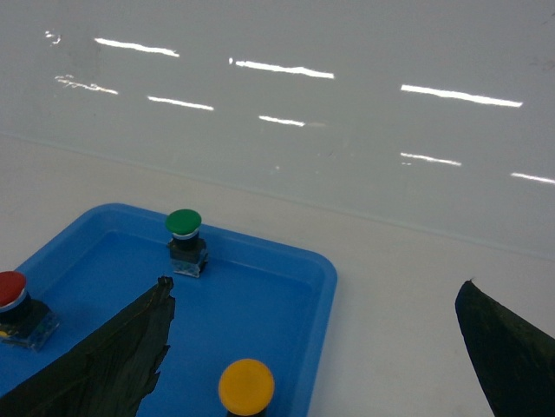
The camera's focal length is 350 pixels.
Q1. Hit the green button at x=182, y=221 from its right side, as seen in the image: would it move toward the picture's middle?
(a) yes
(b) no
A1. (b) no

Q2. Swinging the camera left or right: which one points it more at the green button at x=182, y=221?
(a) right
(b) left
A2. (b) left

